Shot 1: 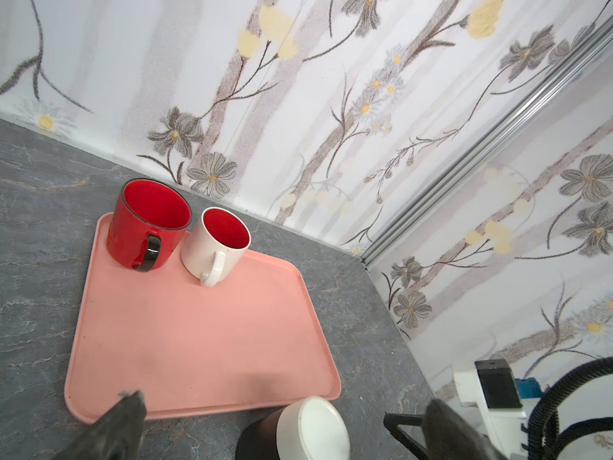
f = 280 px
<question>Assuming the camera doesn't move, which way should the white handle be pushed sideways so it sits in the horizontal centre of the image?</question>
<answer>right</answer>
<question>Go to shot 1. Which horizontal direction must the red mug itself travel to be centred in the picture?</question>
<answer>right</answer>
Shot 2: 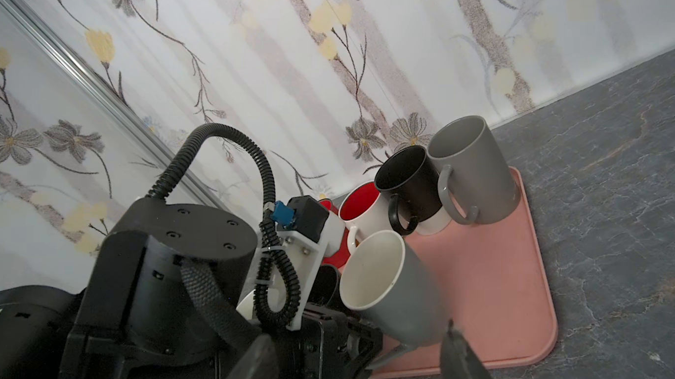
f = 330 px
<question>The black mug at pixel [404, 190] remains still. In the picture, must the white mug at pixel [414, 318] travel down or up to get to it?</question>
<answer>up</answer>
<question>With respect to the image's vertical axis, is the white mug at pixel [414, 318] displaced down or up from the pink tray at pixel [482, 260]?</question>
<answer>down</answer>
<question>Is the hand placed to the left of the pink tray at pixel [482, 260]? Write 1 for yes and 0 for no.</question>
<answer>1</answer>
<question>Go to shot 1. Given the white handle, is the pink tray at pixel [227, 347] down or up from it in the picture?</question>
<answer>down</answer>
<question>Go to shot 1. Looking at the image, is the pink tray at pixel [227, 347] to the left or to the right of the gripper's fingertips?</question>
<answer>left</answer>
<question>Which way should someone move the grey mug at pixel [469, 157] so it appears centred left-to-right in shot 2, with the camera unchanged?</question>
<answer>left</answer>
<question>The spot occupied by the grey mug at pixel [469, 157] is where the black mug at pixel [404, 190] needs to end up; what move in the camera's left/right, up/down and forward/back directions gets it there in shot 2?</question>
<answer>right: 7 centimetres, up: 4 centimetres and back: 5 centimetres</answer>
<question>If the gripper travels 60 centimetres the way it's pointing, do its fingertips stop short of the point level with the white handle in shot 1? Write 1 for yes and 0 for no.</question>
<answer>0</answer>
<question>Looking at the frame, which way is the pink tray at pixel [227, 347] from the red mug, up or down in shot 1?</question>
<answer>down</answer>
